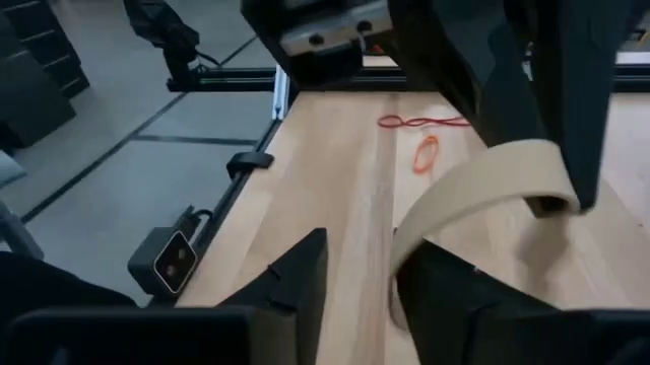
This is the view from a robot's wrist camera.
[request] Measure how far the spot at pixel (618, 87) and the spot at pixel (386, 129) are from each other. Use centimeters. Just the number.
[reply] 38.0
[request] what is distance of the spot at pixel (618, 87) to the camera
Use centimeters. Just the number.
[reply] 52.0
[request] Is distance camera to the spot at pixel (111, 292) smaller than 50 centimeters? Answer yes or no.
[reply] no
